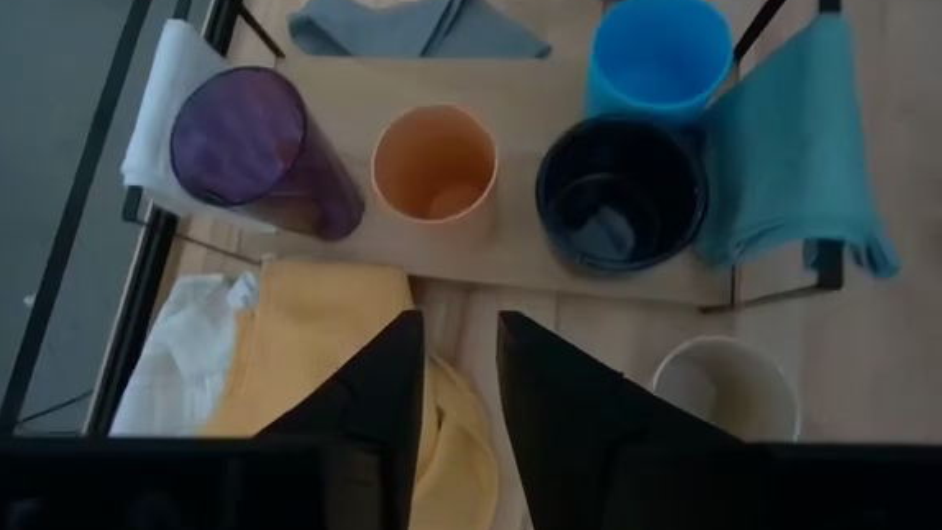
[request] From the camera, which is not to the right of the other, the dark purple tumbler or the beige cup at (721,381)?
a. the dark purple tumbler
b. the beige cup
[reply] a
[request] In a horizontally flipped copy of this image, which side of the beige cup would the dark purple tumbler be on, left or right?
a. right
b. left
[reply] a
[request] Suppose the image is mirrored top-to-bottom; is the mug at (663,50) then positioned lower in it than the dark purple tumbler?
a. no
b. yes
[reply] b
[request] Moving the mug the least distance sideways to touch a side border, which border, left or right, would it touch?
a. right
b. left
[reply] a
